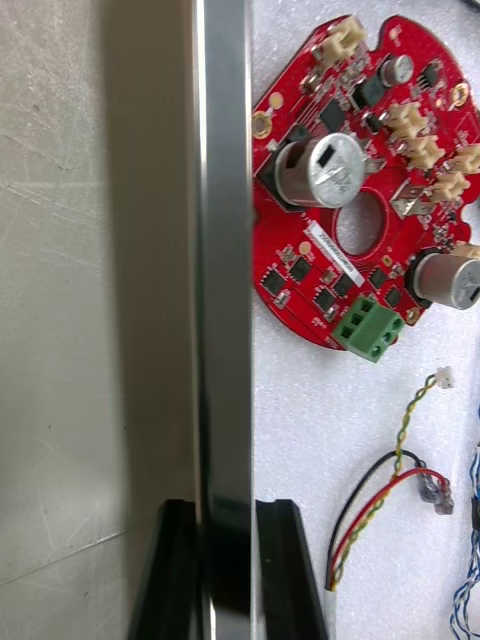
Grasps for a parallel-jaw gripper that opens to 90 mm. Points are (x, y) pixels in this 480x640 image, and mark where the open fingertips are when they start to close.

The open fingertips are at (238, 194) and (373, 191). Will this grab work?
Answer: Yes

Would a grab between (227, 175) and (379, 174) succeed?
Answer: Yes

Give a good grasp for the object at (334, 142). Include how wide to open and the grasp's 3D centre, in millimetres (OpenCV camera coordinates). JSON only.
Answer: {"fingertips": [[294, 99], [324, 249]], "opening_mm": 42, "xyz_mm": [22, -40, 112]}

